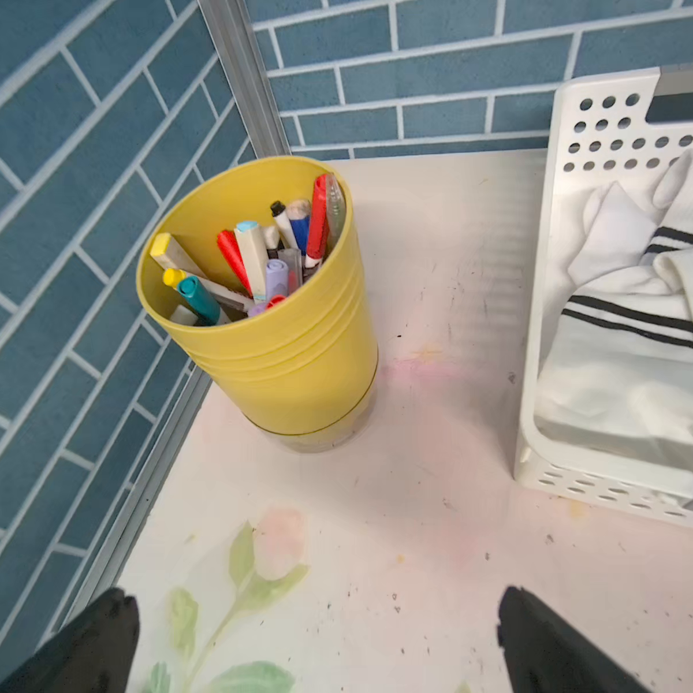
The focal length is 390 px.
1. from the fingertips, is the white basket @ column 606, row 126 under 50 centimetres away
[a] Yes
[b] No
a
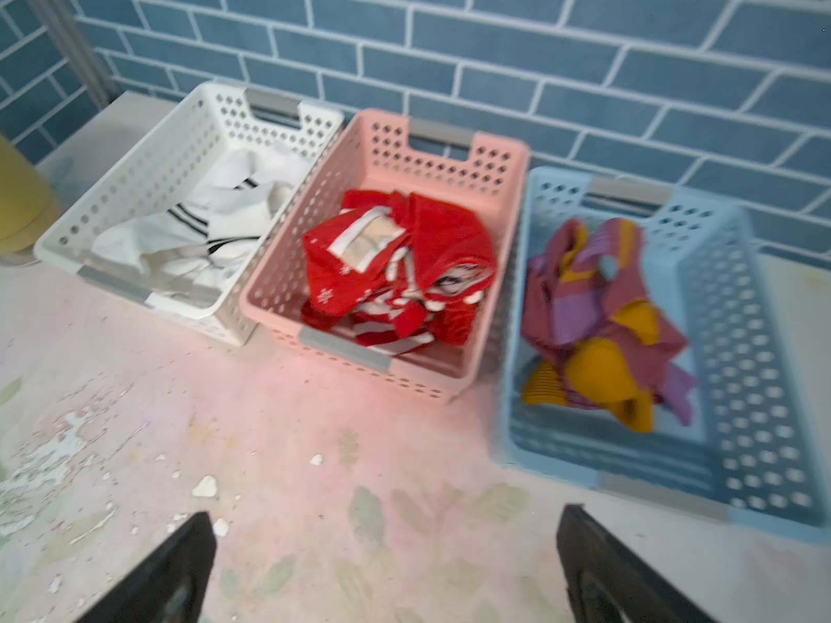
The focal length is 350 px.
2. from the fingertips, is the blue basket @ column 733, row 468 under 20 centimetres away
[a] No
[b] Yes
a
